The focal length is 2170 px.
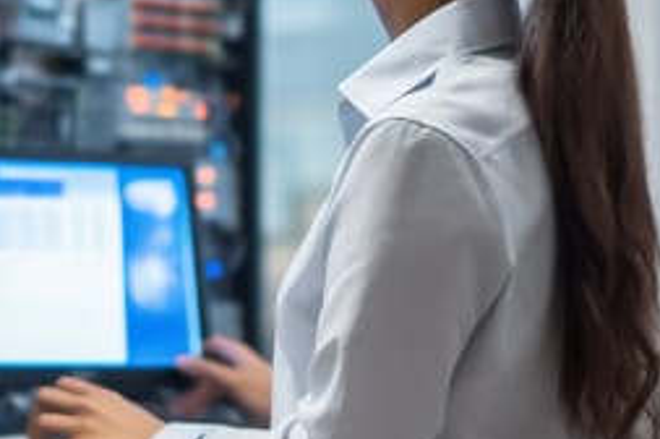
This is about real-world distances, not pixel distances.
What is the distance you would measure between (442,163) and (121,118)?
139cm

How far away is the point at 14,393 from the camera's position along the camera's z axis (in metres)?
2.65

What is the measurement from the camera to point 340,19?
4320mm

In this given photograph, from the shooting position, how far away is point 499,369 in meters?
1.68

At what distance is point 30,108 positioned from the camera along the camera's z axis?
9.33ft

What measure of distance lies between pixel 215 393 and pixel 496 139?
100cm

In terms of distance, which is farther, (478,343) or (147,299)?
(147,299)

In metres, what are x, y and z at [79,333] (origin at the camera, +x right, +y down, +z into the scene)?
(-0.30, 0.13, 2.56)

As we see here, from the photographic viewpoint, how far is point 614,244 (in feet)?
5.66

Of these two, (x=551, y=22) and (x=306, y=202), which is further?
(x=306, y=202)

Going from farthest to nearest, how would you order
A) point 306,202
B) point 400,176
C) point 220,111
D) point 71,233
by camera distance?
point 306,202 → point 220,111 → point 71,233 → point 400,176

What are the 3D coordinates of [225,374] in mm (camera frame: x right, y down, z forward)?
(-124, 184, 2577)

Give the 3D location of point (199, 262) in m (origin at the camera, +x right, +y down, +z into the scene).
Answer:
(-0.16, 0.05, 2.68)

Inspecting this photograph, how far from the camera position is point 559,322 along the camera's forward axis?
1.73m

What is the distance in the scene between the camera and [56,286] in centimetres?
254

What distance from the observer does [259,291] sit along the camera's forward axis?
306 cm

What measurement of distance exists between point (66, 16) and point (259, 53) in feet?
1.19

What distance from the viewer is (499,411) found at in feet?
5.52

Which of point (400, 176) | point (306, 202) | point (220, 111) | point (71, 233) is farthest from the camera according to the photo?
point (306, 202)

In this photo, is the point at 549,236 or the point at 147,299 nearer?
the point at 549,236

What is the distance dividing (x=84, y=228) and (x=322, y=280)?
2.99 ft

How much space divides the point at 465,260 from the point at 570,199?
0.13 m

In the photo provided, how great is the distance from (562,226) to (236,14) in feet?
4.88
